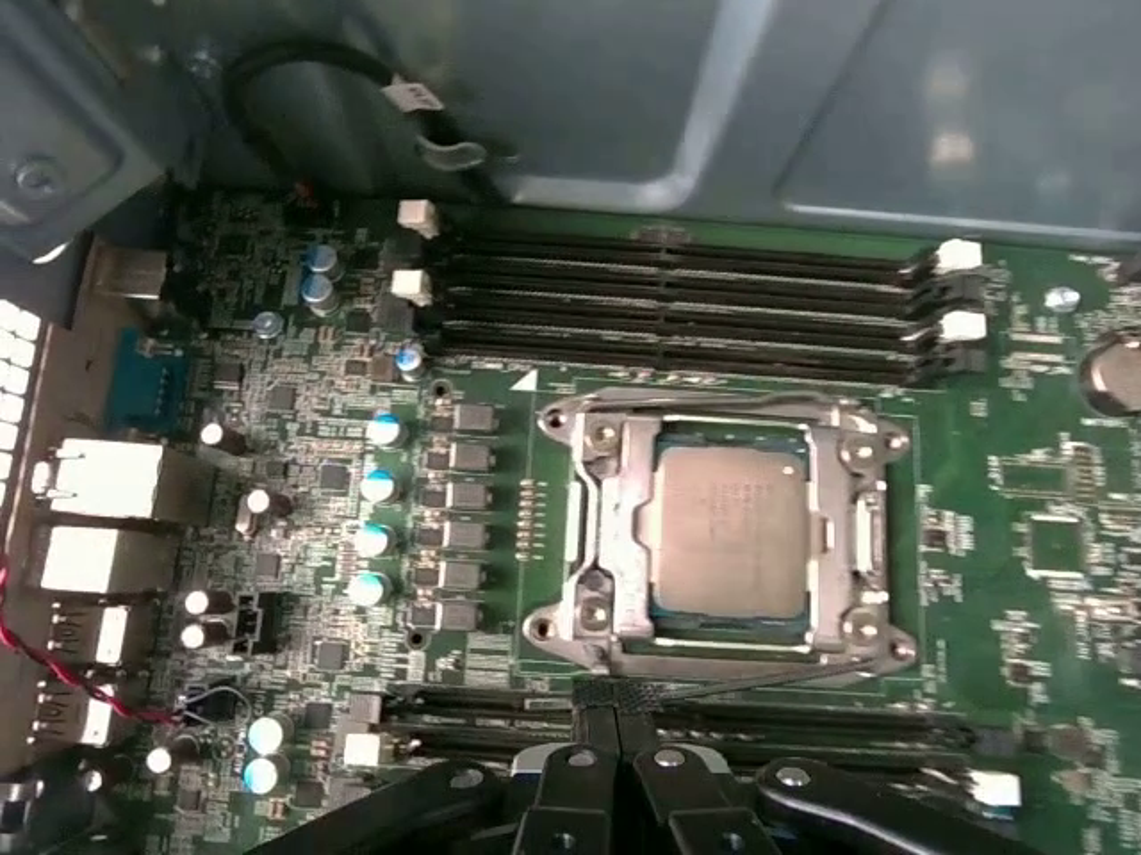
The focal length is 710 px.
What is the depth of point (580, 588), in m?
0.18
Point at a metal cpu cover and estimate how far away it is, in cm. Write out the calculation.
Position in the image: (751, 535)
Opposite edges: (568, 529), (883, 542)
Size in pixels = sqrt((883 - 568)**2 + (542 - 529)**2) = 315 px
Physical size ~ 8.3 cm
Depth = focal length * physical size / size in pixels = 710 * 8.3 / 315 = 18.7 cm
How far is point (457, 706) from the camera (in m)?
0.17
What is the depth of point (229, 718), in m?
0.17
